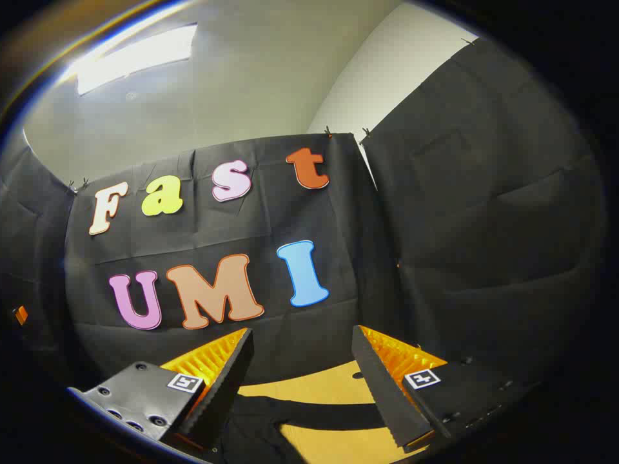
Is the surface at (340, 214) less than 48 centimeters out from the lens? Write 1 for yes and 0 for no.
0

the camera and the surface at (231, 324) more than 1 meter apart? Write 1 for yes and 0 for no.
0

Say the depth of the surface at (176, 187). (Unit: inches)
32.8 inches

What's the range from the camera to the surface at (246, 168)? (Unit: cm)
95.5 centimeters

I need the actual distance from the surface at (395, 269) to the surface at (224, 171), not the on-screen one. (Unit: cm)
99.9 centimeters

